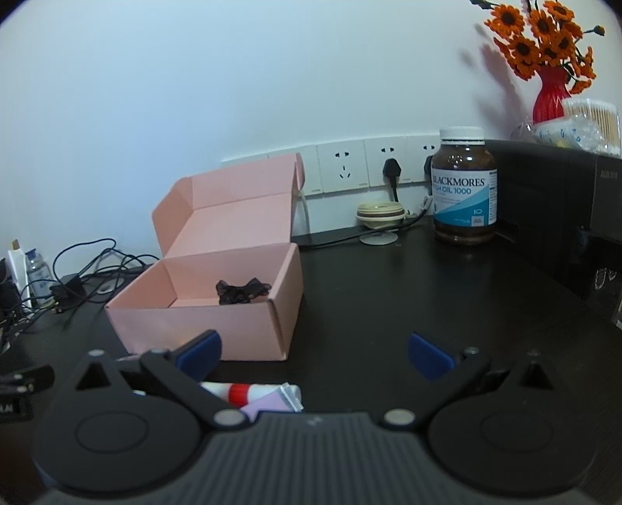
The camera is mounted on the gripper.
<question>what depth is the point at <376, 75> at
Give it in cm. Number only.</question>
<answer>43.0</answer>
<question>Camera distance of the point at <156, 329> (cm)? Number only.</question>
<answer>21.9</answer>
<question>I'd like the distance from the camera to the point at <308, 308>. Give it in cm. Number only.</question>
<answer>28.6</answer>
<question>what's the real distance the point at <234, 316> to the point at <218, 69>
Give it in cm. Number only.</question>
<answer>45.5</answer>
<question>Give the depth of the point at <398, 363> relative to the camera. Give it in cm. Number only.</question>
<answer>19.6</answer>
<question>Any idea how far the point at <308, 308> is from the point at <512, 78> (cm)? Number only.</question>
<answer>65.8</answer>
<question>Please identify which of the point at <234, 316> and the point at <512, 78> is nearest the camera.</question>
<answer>point at <234, 316></answer>
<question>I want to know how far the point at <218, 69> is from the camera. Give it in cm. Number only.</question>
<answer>40.9</answer>
